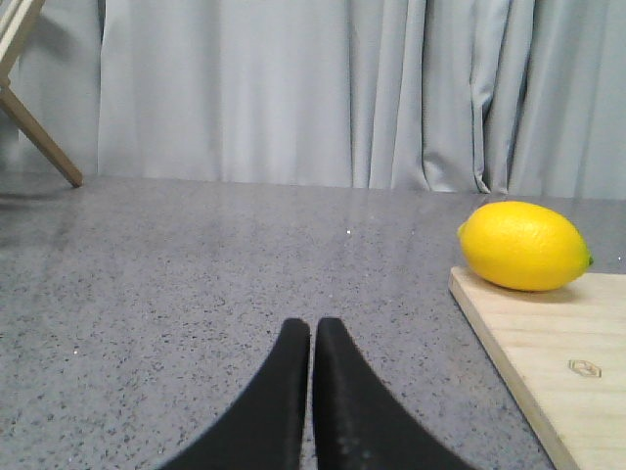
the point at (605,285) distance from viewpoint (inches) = 15.1
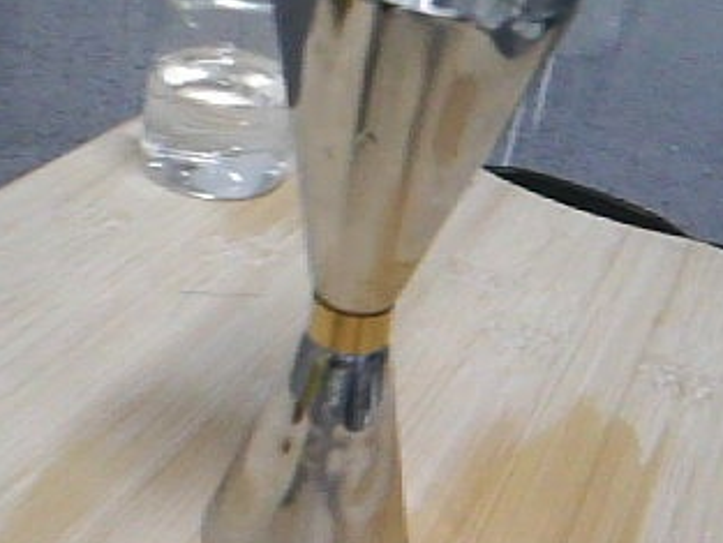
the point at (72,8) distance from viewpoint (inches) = 19.3
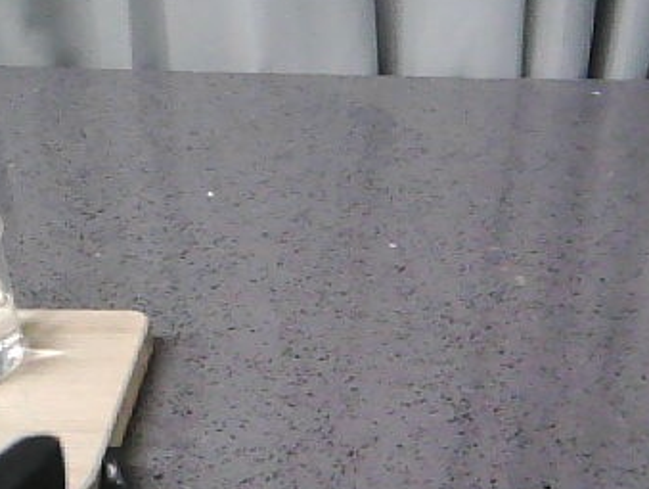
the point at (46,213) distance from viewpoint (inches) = 21.0
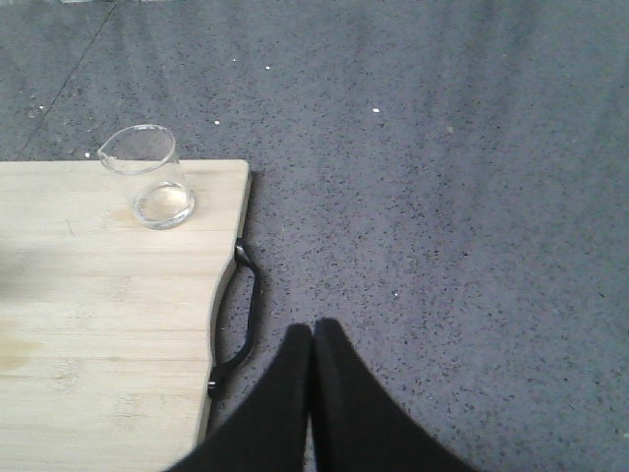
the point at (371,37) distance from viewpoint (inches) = 21.5
